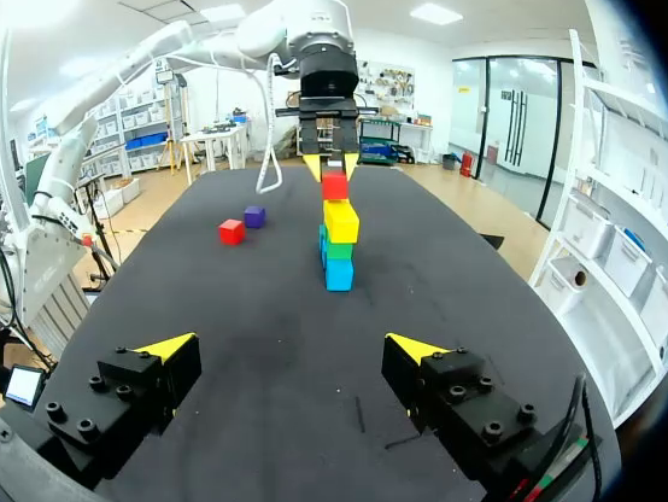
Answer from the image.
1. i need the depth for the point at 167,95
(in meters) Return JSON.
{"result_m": 2.911}
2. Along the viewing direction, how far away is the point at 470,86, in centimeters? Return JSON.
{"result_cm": 356.6}
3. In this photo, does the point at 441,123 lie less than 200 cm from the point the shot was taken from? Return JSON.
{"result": false}
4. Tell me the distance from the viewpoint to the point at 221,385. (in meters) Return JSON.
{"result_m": 0.190}
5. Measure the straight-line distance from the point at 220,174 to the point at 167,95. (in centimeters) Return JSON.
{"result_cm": 391.4}
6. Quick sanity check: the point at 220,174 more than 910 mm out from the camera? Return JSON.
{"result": false}
